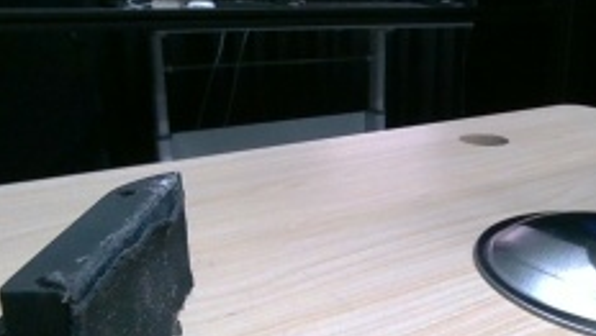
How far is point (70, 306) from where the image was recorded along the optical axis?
0.07 m

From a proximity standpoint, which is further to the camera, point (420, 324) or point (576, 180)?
point (576, 180)

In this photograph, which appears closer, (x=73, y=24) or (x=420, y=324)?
(x=420, y=324)

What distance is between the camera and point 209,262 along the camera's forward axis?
30.7 cm

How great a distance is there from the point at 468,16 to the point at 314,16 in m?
0.33

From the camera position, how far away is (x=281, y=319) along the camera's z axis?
0.25 metres

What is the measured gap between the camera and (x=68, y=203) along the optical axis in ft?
1.30

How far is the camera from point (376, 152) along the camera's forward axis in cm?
49.8

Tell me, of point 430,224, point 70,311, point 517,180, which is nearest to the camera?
point 70,311

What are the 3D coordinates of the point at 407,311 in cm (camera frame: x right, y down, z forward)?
(5.0, 6.6, 25.2)

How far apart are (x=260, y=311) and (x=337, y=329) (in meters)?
0.04

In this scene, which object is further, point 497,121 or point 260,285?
point 497,121

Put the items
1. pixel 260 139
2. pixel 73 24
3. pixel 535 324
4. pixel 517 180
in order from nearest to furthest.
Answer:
pixel 535 324 < pixel 517 180 < pixel 73 24 < pixel 260 139

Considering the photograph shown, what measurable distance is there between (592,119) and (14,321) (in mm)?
659

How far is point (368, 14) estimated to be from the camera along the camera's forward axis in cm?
109.2

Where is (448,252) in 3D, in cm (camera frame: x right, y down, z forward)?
(8.5, 4.8, 30.6)

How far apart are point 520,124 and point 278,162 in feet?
0.96

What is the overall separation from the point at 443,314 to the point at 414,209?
128mm

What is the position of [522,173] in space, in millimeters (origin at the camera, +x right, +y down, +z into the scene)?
(183, 4, 437)

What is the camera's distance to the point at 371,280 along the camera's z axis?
0.922ft

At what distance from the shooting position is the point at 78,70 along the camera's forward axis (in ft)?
4.61

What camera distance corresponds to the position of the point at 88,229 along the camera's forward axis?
0.08 meters

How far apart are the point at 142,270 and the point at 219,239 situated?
0.25 m
